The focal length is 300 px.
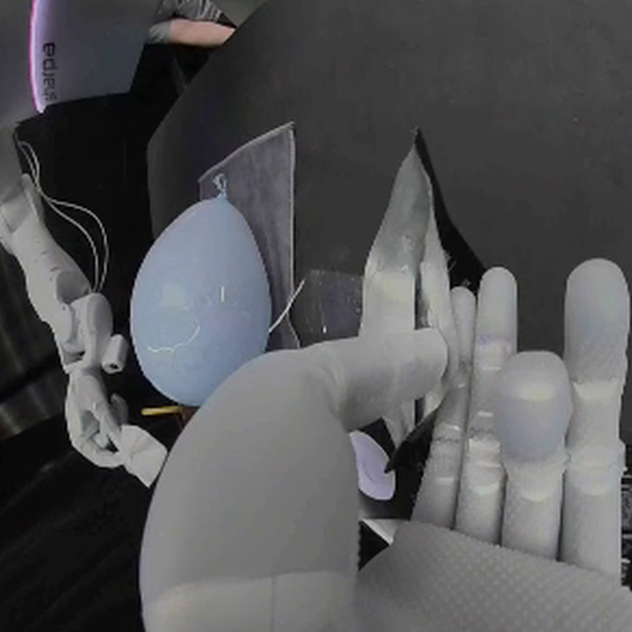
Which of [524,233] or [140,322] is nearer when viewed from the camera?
[524,233]

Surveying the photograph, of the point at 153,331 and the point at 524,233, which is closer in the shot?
the point at 524,233

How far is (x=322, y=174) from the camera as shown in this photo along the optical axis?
1.062 feet

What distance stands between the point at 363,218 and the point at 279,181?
142mm

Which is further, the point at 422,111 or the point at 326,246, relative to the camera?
the point at 326,246

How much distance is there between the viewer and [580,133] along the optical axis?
0.474ft

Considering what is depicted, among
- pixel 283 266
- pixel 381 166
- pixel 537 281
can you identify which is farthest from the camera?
pixel 283 266

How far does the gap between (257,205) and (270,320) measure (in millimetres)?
132

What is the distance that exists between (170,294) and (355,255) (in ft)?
0.654

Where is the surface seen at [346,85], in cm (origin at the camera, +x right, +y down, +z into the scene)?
(2.1, -19.8, 28.9)

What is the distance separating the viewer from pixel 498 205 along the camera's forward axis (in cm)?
19.7

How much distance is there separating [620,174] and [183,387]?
43.8 cm

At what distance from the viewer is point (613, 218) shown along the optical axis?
134mm

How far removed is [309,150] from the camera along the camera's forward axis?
1.096ft

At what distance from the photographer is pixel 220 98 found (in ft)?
1.517

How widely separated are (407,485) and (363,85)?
34.9 centimetres

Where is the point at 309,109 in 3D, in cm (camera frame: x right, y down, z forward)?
(-1.7, -19.4, 32.8)

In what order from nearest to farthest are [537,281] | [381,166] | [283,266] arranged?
[537,281], [381,166], [283,266]

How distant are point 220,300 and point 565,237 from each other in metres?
0.329

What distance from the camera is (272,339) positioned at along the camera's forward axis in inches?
17.05

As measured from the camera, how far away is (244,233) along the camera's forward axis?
1.203 feet

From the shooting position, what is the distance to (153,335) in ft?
1.032

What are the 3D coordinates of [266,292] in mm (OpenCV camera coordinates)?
(-63, -25, 380)
